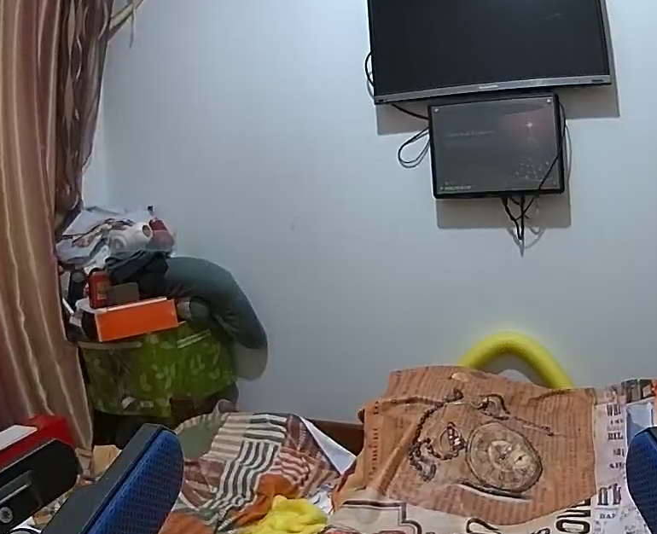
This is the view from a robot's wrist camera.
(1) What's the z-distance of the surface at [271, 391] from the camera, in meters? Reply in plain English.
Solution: Roughly 2.04 meters.
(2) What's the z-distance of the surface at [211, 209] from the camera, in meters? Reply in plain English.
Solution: Roughly 2.05 meters.
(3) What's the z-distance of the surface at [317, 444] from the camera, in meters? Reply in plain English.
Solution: Roughly 1.19 meters.
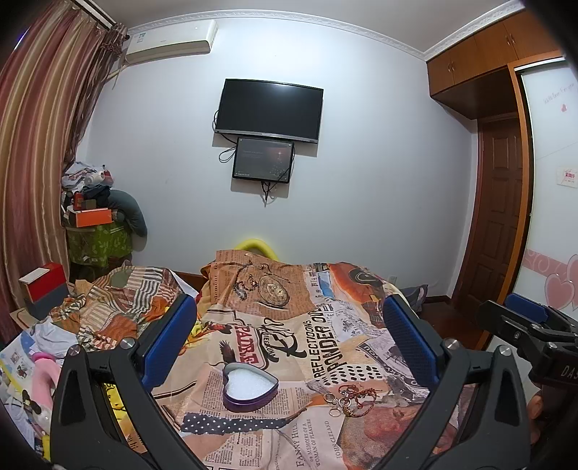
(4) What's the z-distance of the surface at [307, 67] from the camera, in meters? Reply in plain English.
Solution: Roughly 1.40 meters.
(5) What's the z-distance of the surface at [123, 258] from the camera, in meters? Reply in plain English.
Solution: Roughly 1.41 meters.
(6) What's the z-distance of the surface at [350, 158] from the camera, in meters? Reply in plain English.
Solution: Roughly 1.58 meters.
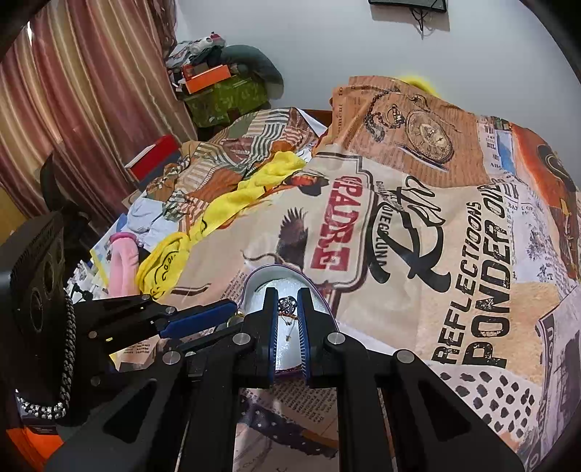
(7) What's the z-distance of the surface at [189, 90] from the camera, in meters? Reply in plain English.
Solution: Roughly 1.07 meters.
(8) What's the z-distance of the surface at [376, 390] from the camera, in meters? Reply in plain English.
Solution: Roughly 0.05 meters.
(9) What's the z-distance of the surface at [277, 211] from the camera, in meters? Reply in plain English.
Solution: Roughly 0.26 meters.
